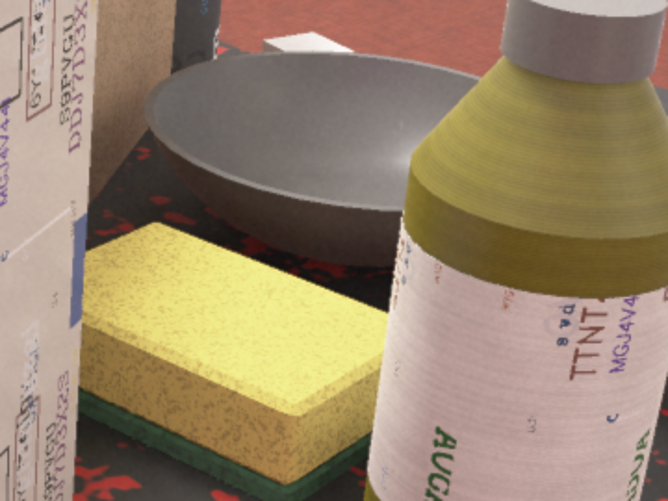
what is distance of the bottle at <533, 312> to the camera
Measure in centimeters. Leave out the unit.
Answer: 35.1
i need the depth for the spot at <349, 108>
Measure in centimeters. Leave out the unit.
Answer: 59.9
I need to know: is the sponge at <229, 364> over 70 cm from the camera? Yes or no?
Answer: no
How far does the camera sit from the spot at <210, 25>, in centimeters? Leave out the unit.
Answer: 65.3
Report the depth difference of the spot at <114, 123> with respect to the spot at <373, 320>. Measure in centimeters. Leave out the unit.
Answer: 12.6
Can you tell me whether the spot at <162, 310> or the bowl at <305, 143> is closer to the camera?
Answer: spot at <162, 310>
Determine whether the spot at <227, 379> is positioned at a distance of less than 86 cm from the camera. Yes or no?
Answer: yes
